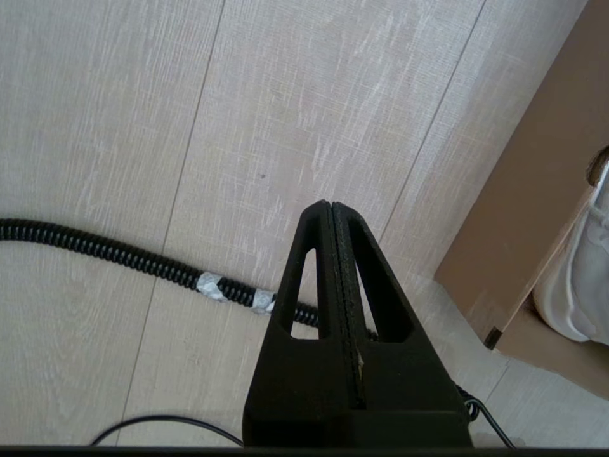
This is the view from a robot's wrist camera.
Query: Tell me which of point <38, 340> and the box wall at pixel <549, 165> sits nearer to the lens.
Result: box wall at pixel <549, 165>
Query: What's the depth to point <250, 263> (inches)? A rough figure will do.
Result: 17
Query: Tell me the distance from the viewpoint to point <158, 401>. (Unit: inches) A rough figure will do.
Result: 19
Query: What's the camera depth reading for point <116, 254> (inches)? A rough figure will do.
Result: 16
